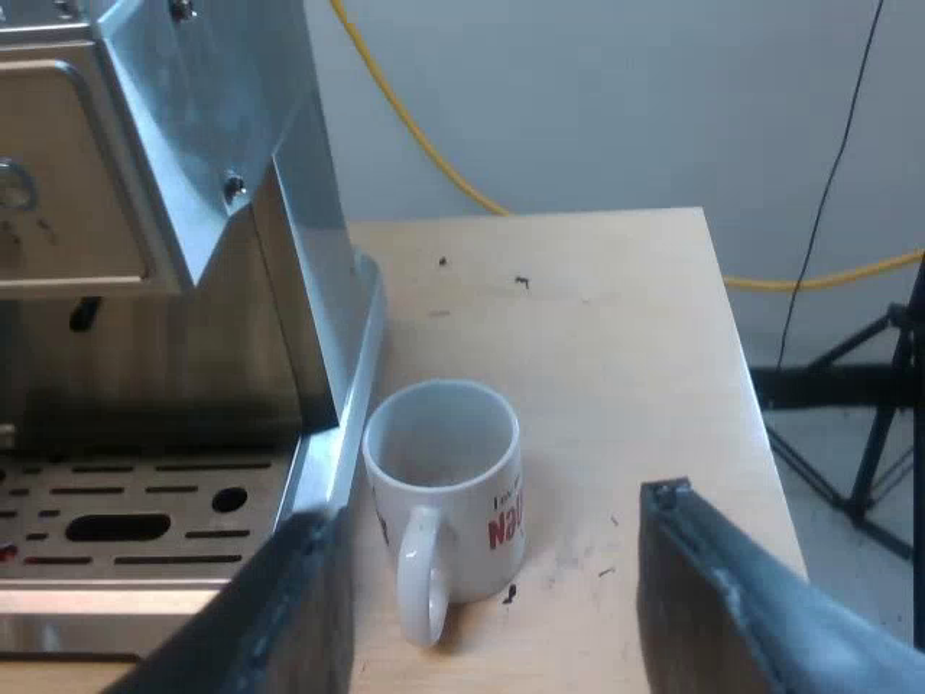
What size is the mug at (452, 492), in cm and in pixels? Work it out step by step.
Real span ~ 12.1 cm
Edge pixels: (428, 382), (476, 598)
Span in pixels = sqrt((476 - 428)**2 + (598 - 382)**2) = 221 px
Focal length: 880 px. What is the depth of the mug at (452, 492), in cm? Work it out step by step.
Distance = focal length * real span / span in pixels = 880 * 12.1 / 221 = 48.2 cm
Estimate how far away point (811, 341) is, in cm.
138.7
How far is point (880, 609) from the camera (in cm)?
121.4
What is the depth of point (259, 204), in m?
0.443
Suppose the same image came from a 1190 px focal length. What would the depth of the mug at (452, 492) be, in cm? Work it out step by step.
Distance = focal length * real span / span in pixels = 1190 * 12.1 / 221 = 65.2 cm
